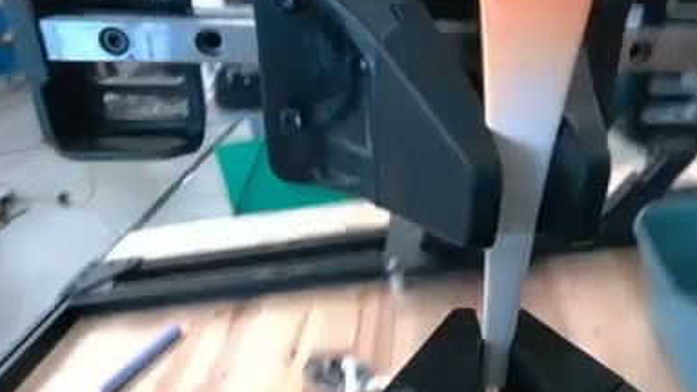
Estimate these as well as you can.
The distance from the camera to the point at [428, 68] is 0.09 meters.
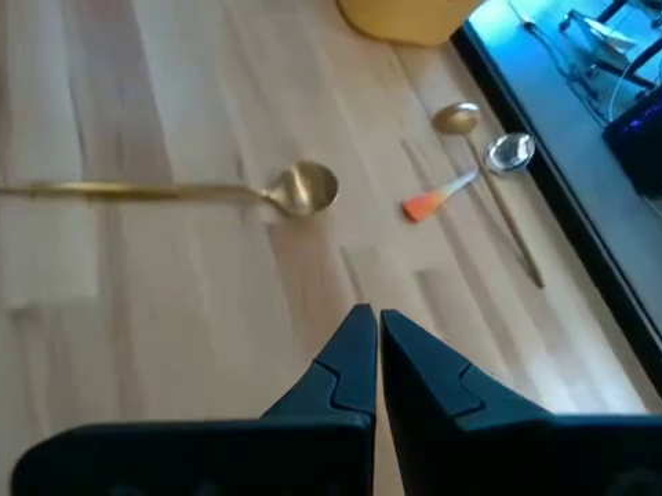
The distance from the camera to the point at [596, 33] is 2.97 meters.
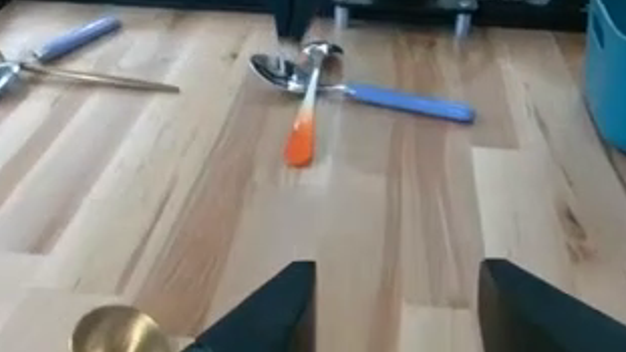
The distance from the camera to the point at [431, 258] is 0.34 meters.
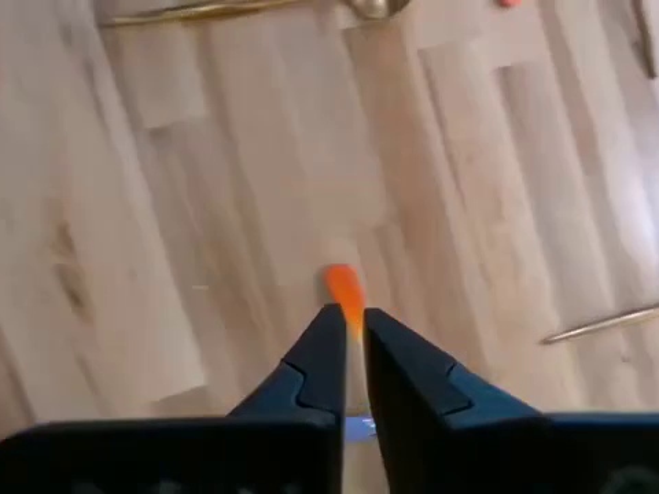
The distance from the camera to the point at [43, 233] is 0.23 meters.
